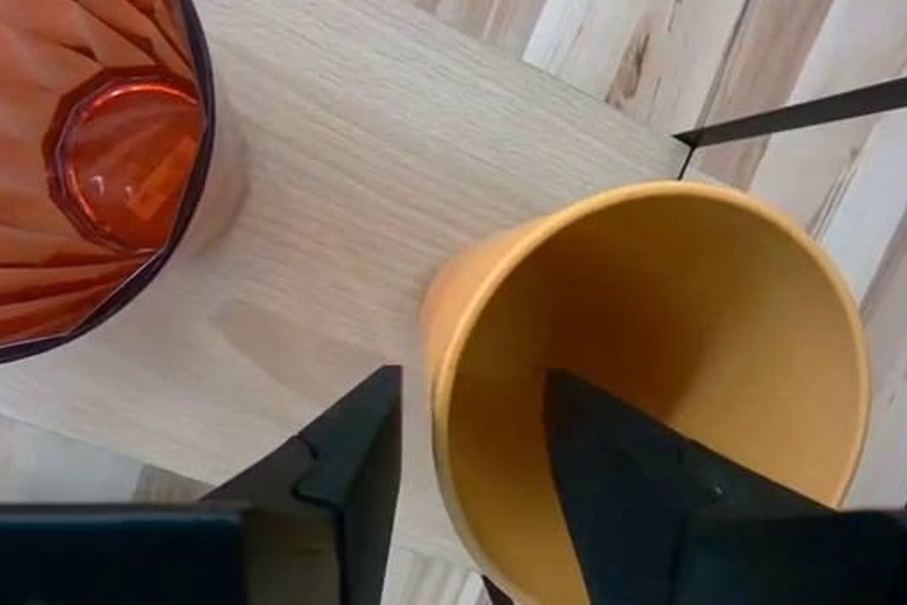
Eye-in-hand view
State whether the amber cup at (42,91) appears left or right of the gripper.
left

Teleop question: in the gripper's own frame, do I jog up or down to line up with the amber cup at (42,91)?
up

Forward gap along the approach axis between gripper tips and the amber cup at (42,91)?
9.3cm

